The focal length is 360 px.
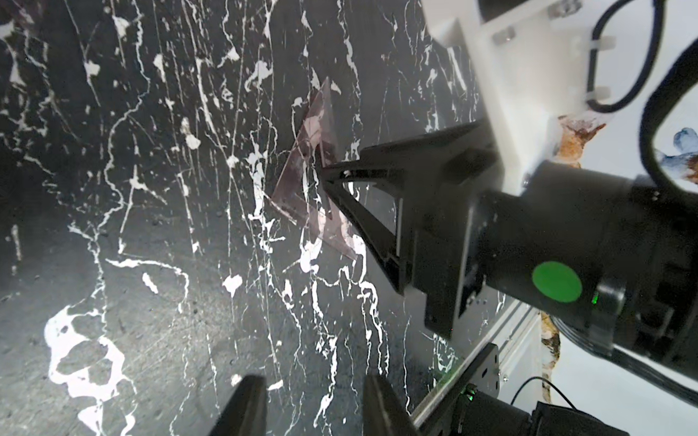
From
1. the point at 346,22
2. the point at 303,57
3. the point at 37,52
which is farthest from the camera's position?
the point at 346,22

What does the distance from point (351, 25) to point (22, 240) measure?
0.704ft

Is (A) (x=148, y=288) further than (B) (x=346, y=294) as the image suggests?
No

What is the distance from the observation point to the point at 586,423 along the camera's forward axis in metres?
0.35

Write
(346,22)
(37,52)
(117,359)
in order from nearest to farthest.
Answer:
1. (37,52)
2. (117,359)
3. (346,22)

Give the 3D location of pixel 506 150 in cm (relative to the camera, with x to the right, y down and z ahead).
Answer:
(5.8, -2.4, 13.9)

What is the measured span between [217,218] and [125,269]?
4.7 centimetres

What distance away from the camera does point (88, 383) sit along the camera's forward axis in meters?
0.14

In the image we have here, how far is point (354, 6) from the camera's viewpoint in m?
0.24

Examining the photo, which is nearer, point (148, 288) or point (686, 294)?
point (686, 294)

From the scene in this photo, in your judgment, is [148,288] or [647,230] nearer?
[647,230]

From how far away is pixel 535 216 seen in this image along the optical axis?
0.469 ft

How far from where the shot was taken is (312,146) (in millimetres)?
222

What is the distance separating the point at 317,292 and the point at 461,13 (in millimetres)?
169

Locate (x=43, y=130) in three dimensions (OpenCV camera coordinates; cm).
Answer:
(-11.4, -3.1, 12.1)

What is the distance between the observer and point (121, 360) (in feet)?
0.49

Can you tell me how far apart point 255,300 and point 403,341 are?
166 millimetres

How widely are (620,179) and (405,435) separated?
123 mm

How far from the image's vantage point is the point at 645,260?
0.423ft

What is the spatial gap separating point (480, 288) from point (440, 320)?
0.02 m

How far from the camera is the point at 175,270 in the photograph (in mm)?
164

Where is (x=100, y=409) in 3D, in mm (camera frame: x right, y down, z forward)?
(-106, 76, 146)

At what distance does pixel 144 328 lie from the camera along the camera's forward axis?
156 millimetres
